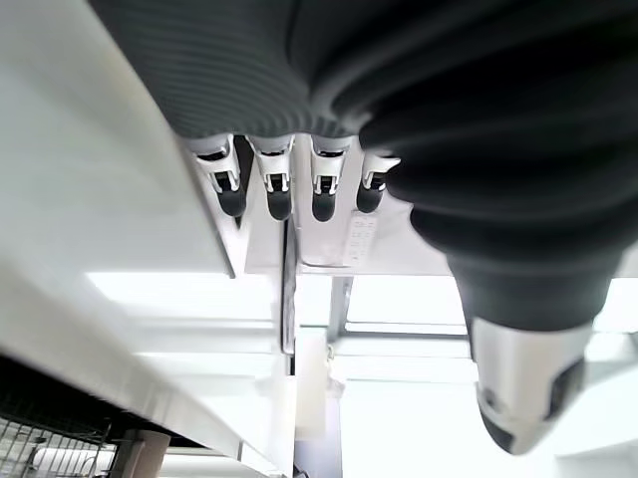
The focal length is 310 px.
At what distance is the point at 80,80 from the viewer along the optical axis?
6.2 centimetres

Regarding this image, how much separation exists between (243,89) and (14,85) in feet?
0.126

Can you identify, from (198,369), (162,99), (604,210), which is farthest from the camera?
(198,369)

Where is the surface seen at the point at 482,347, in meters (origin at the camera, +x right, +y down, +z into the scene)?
(0.042, 0.024, 0.081)

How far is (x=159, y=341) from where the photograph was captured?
4.68 inches

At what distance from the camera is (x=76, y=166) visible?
0.210 ft

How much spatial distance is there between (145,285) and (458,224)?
0.092m

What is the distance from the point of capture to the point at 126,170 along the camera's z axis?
0.257 ft

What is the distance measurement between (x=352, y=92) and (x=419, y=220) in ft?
0.103

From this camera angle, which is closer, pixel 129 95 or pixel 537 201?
pixel 537 201

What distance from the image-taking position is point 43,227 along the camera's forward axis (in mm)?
65

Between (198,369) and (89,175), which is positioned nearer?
(89,175)

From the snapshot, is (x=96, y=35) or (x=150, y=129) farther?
(x=150, y=129)

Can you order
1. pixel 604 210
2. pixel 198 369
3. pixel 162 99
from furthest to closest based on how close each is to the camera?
pixel 198 369
pixel 162 99
pixel 604 210

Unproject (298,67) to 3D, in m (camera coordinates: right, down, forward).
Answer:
(-0.005, -0.037, 0.061)

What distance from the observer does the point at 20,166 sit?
54 millimetres

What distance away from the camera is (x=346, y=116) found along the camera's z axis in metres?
0.068

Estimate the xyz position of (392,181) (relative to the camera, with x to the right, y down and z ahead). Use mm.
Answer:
(16, -17, 71)

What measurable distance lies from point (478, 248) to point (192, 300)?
109 millimetres

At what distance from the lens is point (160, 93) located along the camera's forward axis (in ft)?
0.238

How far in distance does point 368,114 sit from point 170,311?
0.097 m

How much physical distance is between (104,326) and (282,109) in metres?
0.082

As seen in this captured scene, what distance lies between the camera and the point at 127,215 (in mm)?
82
